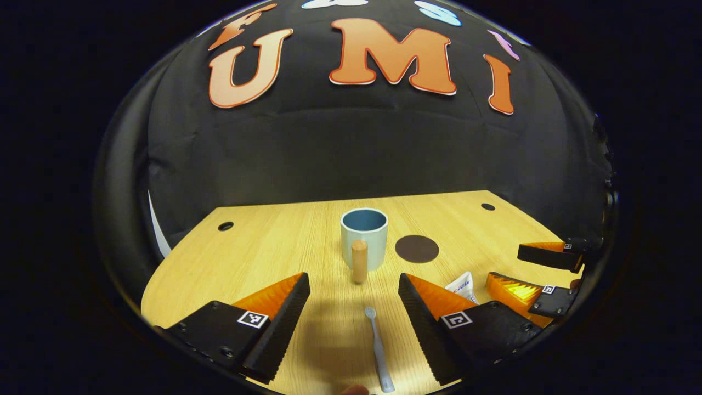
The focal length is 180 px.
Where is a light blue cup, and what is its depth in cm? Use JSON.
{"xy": [364, 221], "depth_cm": 30.4}
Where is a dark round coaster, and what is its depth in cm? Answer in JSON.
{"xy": [415, 247], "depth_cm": 31.2}
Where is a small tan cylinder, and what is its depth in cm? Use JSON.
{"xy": [359, 247], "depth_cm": 21.4}
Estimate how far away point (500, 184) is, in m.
0.48
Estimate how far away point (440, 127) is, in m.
0.46
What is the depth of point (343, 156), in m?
0.49
